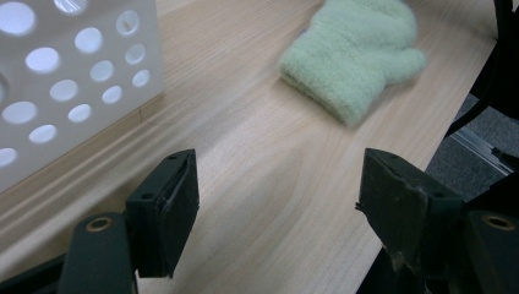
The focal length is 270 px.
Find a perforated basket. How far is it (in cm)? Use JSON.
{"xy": [81, 67], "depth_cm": 9.4}
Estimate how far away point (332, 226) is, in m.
0.129
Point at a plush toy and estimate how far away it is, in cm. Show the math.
Location: (351, 55)
Edge pixels: (314, 16), (393, 82)
Size in pixels = √((393 − 314)² + (82 − 16)²) = 103 px
Physical size ≈ 6.4 cm
Depth = focal length × physical size ÷ size in pixels = 270 × 6.4 ÷ 103 = 16.8 cm
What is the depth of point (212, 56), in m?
0.165
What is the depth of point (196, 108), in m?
0.145
